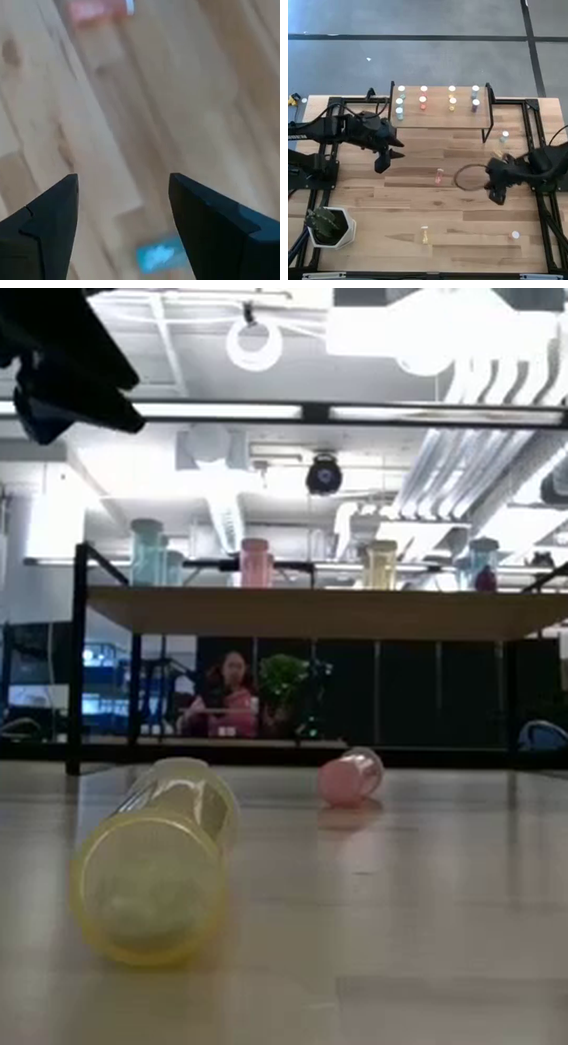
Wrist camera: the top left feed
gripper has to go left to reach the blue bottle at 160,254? nope
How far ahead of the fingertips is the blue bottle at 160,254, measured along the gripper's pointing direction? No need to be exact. 8 centimetres
